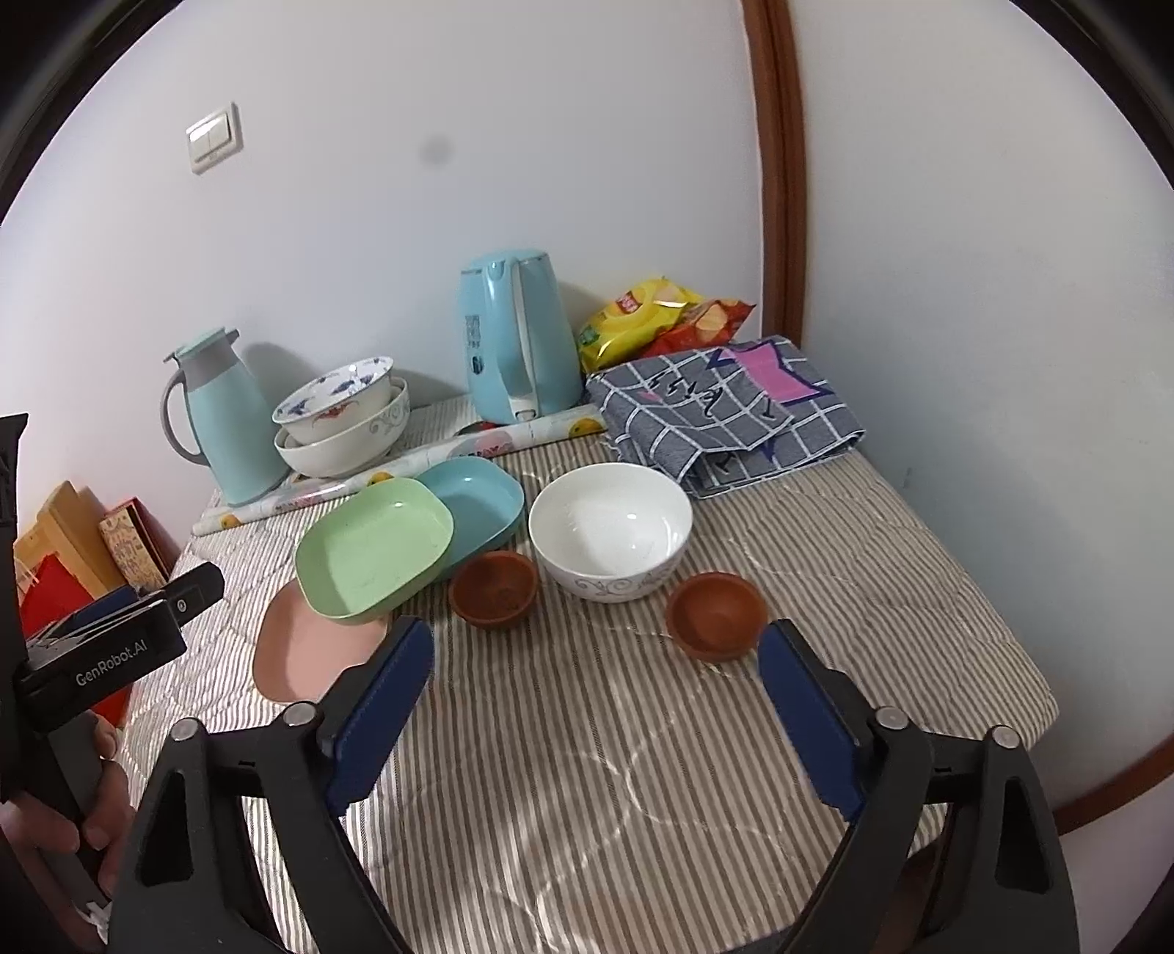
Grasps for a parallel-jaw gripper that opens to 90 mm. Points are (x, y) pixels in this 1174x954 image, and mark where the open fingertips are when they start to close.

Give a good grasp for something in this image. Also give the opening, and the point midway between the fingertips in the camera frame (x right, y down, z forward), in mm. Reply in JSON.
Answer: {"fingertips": [[594, 630], [621, 571]], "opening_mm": 55, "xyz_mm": [9, 71, 315]}

